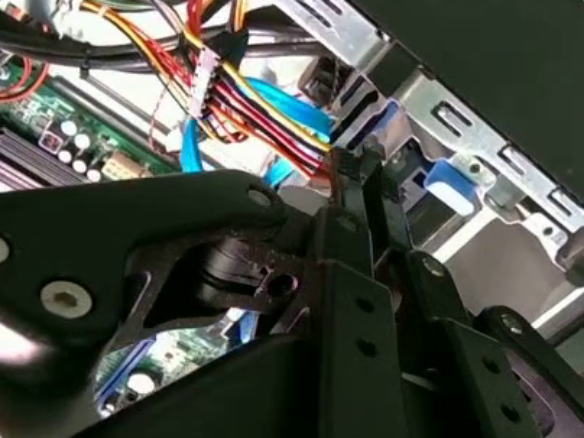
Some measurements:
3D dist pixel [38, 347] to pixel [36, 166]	0.296 meters.
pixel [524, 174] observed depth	0.165 meters.
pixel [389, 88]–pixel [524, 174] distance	0.048 meters.
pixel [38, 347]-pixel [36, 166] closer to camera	Pixel [38, 347].
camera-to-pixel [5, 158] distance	0.334 meters.
